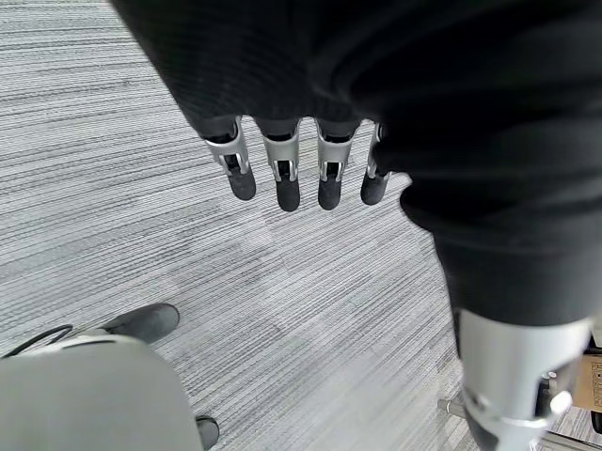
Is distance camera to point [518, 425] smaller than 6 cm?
no
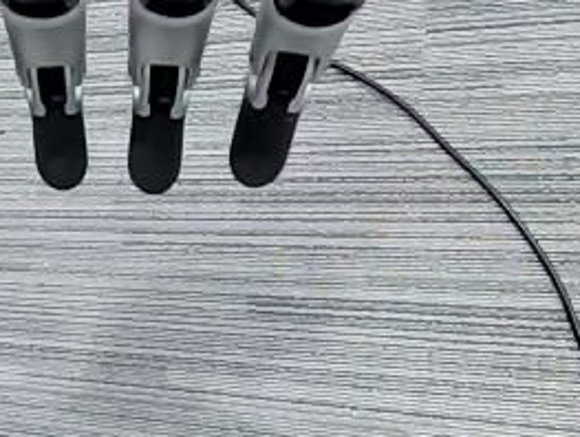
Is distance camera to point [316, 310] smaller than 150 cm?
yes
